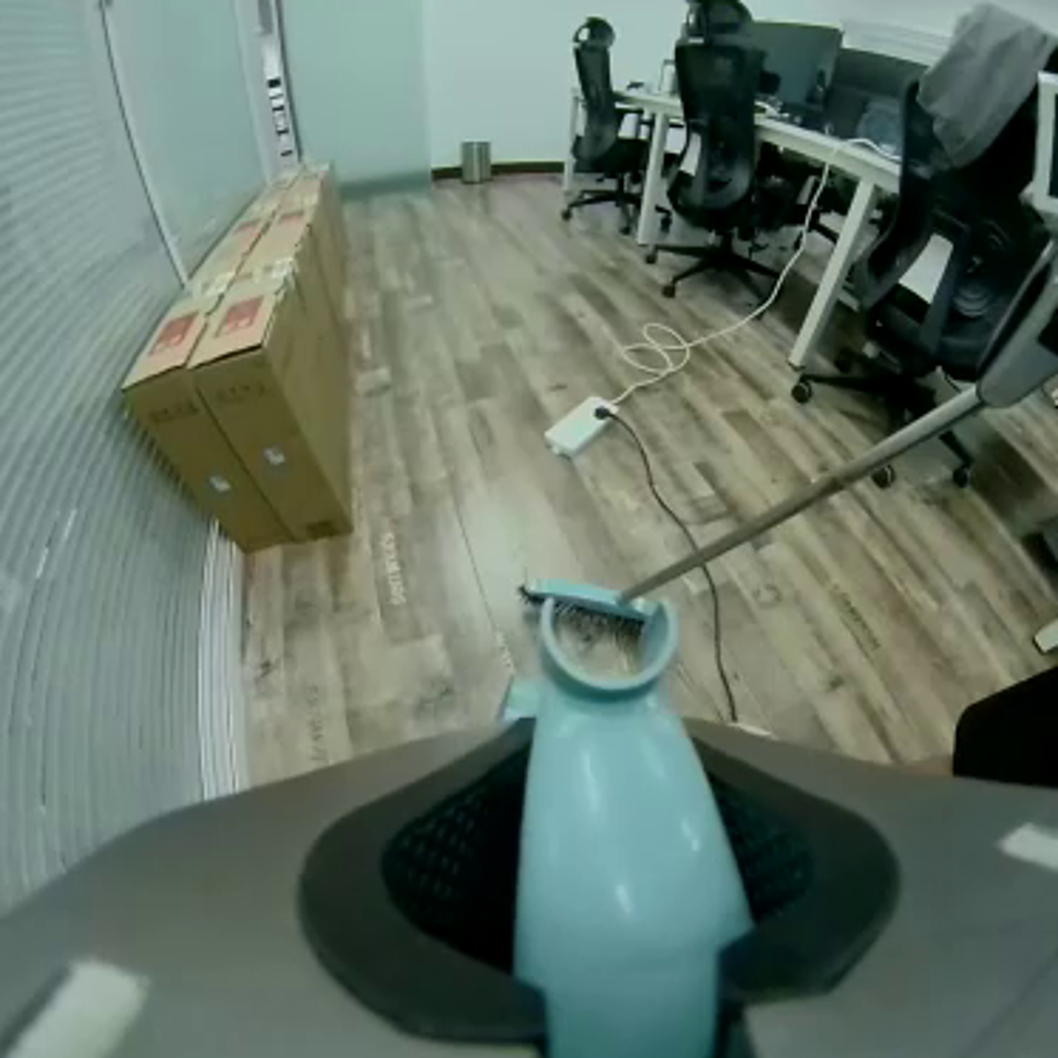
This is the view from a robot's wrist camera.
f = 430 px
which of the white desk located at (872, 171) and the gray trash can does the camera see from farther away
The gray trash can
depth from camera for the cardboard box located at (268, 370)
About 21.1 inches
